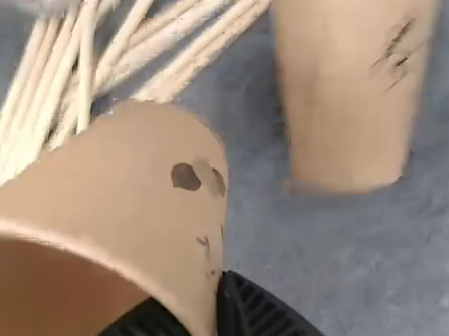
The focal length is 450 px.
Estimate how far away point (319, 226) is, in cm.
26.7
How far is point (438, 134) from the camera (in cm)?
26.3
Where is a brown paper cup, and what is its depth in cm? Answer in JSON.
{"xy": [354, 30], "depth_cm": 18.1}
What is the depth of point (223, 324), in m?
0.121
